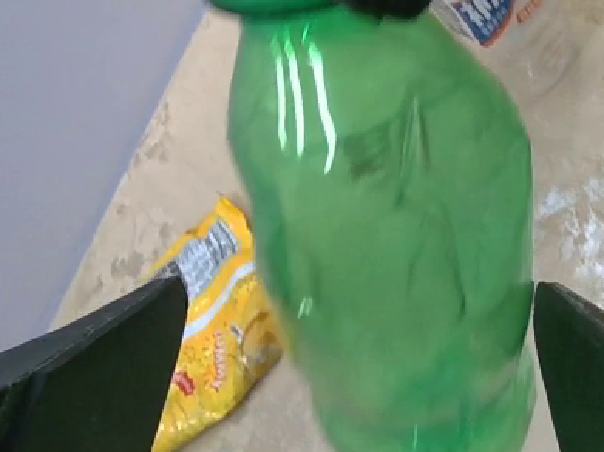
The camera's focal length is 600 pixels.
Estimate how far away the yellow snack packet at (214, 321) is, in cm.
51.0
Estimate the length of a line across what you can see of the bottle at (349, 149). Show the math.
True span ~ 4.8 cm
Edges: (241, 174), (516, 113)
Span in the image = sqrt((516 - 241)**2 + (174 - 113)**2) = 282 px
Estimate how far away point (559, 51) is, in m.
0.414
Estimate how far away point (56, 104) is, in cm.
58.7
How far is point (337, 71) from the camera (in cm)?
8.3
